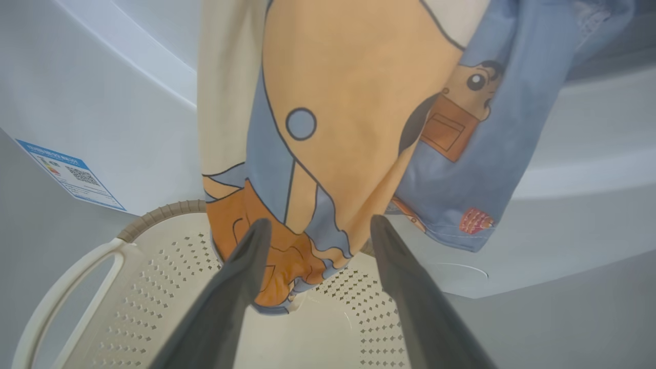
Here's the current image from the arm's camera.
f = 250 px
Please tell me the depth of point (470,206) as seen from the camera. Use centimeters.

Approx. 13.0 cm.

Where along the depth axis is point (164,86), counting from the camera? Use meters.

Approx. 0.136 m.

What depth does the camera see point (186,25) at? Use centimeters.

Approx. 11.5 cm.

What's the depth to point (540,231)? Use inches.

Approx. 7.9 in.

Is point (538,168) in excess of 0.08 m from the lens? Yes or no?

Yes.

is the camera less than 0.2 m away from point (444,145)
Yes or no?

Yes.

